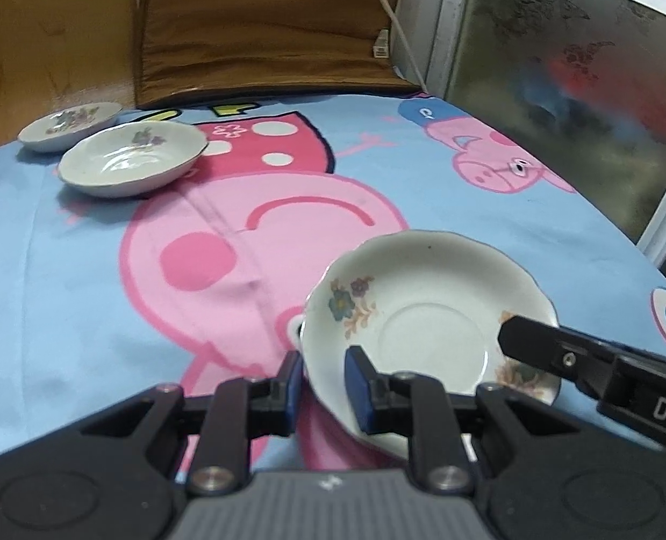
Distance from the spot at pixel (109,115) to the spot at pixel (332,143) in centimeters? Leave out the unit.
24.1
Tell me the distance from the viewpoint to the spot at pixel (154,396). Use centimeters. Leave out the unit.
8.6
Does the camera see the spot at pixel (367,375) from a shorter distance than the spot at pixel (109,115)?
yes
